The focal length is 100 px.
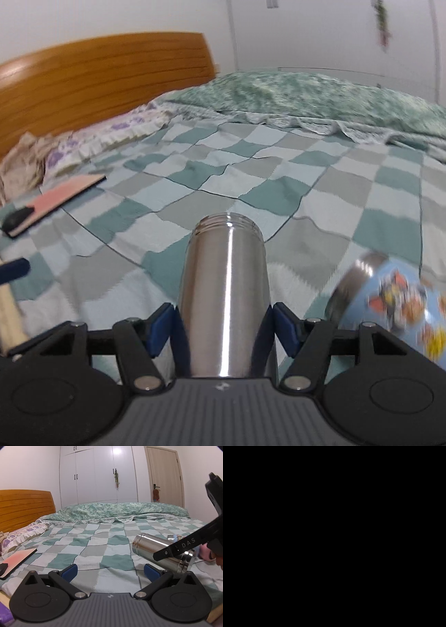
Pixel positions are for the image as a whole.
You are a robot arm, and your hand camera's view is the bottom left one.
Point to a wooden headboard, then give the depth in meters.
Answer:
(25, 507), 0.979 meters

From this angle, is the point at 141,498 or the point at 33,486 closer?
the point at 33,486

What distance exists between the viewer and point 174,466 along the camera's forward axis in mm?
1722

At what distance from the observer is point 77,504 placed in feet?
6.999

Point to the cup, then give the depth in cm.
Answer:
(150,547), 22.4 cm

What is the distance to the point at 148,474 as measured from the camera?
1862 millimetres

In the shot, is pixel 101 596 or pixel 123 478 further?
pixel 123 478

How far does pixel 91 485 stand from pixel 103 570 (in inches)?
85.06

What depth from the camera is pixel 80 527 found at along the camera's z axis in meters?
0.799

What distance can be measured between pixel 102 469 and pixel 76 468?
0.618 metres

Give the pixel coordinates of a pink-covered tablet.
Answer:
(16, 558)

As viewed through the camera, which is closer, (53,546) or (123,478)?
(53,546)

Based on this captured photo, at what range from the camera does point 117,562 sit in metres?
0.313

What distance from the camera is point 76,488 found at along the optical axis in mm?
2023

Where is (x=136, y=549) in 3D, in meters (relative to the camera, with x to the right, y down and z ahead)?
(0.064, 0.026, 0.258)

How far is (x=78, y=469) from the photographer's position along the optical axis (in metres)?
1.873

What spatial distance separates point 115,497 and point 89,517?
126.0 centimetres

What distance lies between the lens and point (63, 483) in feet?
6.499

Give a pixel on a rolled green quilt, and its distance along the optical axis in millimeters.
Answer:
(118, 511), 1051 millimeters

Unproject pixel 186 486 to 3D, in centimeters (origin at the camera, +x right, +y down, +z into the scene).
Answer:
(179.2, -125.9, 179.6)

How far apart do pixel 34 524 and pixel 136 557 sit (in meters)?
1.010
